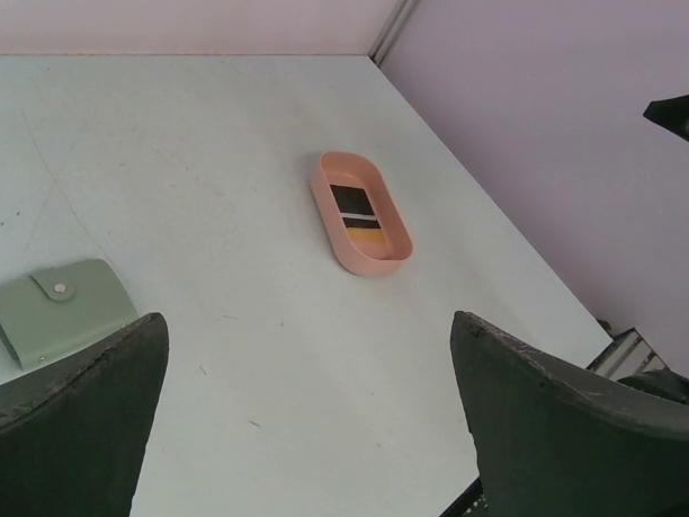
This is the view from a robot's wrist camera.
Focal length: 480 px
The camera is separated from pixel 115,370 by 10.5 cm.
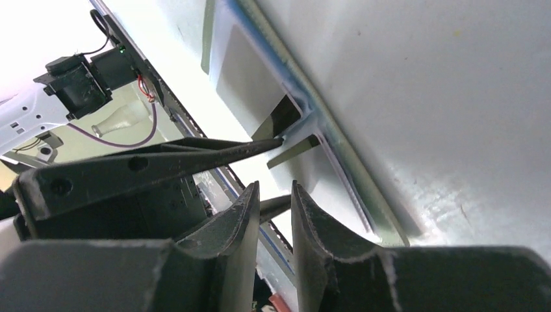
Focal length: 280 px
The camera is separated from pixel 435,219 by 11.0 cm.
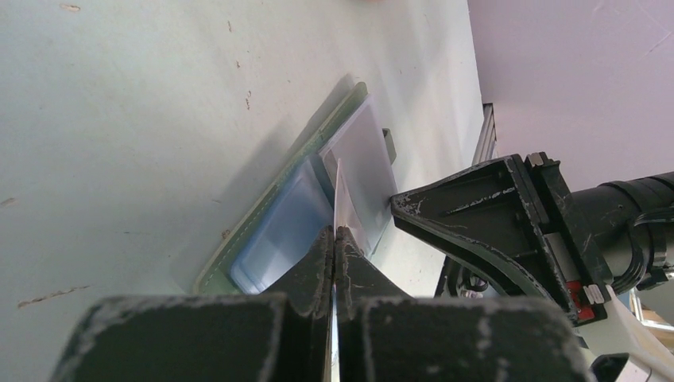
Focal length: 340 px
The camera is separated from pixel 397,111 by 28.4 cm.
